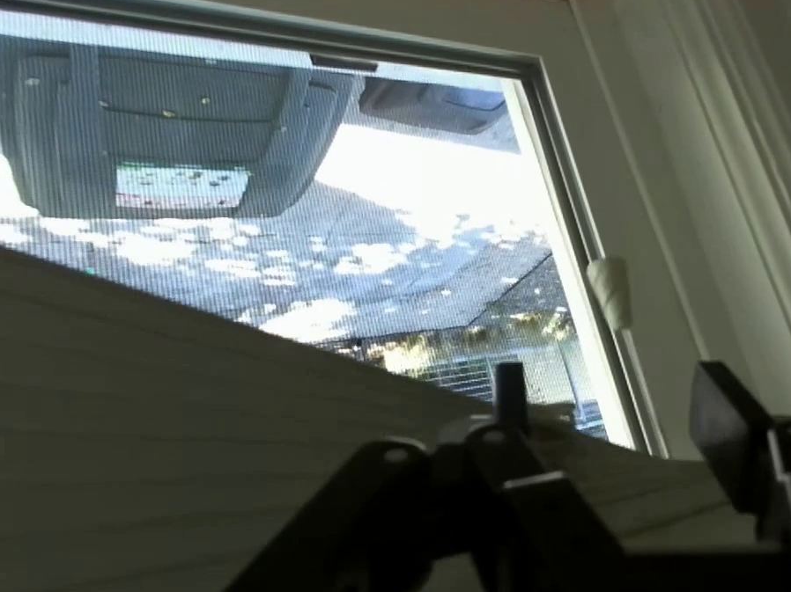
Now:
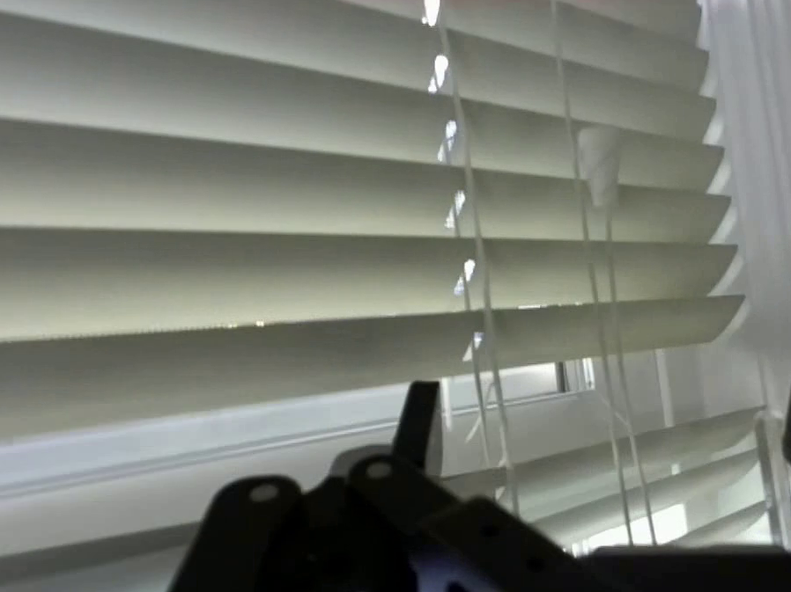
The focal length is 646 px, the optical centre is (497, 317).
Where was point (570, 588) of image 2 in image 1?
on the gripper
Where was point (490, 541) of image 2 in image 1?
on the gripper
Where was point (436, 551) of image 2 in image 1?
on the gripper
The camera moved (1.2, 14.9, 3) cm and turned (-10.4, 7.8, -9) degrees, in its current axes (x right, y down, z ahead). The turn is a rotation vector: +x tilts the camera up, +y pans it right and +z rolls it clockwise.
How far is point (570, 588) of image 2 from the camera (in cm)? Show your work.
Same point in image 1: it moves with the camera, so can't triangulate
Depth by eye ≈ 7.9 cm
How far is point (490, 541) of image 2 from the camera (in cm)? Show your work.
Same point in image 1: it moves with the camera, so can't triangulate
Depth by eye ≈ 8.9 cm
